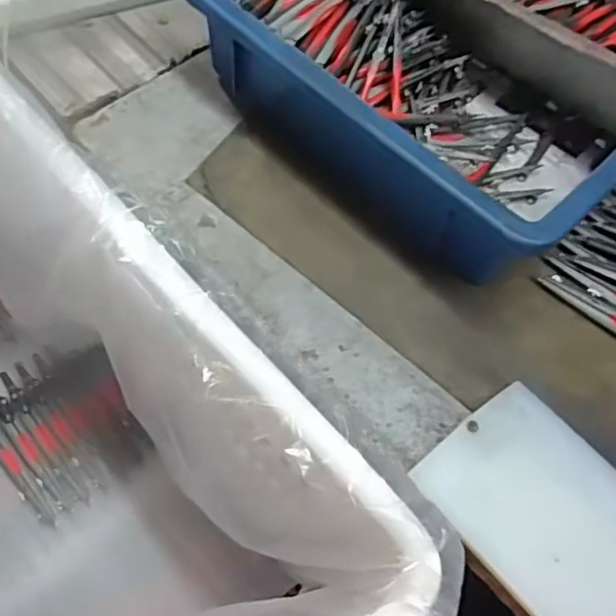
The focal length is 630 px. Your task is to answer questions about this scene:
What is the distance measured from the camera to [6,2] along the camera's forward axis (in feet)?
1.503

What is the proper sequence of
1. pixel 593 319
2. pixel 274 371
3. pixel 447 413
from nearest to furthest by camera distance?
pixel 274 371 → pixel 447 413 → pixel 593 319

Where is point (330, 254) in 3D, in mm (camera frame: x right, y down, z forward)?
(12, -33, 419)

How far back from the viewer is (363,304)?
1.324 ft

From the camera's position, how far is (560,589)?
328mm

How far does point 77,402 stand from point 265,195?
22.2 cm

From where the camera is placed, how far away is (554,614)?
0.326 metres

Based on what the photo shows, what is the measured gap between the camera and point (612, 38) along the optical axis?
0.469m

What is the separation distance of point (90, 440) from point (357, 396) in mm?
226

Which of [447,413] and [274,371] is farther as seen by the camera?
[447,413]

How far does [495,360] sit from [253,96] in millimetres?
254

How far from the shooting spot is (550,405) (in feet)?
1.249

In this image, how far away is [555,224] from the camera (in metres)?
0.355

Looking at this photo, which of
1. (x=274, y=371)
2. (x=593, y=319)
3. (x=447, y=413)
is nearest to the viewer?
(x=274, y=371)

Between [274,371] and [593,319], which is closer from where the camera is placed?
[274,371]

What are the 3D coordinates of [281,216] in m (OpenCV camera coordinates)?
(-0.021, -0.058, 0.427)

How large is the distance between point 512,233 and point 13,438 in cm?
38.2

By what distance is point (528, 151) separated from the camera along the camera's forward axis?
0.474 m

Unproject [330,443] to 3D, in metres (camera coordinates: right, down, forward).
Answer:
(0.008, 0.058, 0.261)

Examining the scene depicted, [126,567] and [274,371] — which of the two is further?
[126,567]

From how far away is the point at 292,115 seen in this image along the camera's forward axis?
46.7 centimetres

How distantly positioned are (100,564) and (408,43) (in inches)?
17.04

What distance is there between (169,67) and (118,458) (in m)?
0.300
